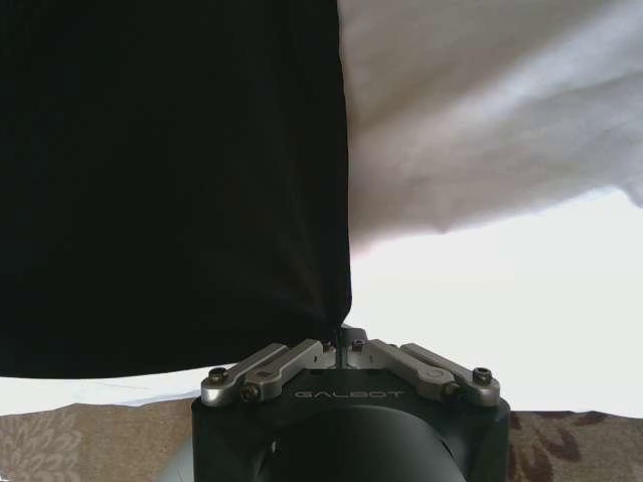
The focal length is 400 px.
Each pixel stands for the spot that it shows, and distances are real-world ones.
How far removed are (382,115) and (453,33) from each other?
0.05m

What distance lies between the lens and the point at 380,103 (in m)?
0.22

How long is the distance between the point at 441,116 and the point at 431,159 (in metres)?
0.02

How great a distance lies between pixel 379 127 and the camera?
0.22 metres

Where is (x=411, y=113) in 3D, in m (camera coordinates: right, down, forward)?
(0.048, -0.069, 0.213)

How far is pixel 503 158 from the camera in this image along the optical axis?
0.20 meters

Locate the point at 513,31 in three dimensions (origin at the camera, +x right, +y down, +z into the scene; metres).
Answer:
(0.088, -0.096, 0.180)

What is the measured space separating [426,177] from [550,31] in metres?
0.08

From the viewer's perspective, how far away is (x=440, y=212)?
216 millimetres

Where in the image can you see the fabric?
(171,181)

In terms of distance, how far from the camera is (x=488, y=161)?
0.20 meters

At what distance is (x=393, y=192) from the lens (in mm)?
225

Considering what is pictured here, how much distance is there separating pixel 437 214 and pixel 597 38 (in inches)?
4.02

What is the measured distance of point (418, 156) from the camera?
0.22 m

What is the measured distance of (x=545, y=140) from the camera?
0.19 meters
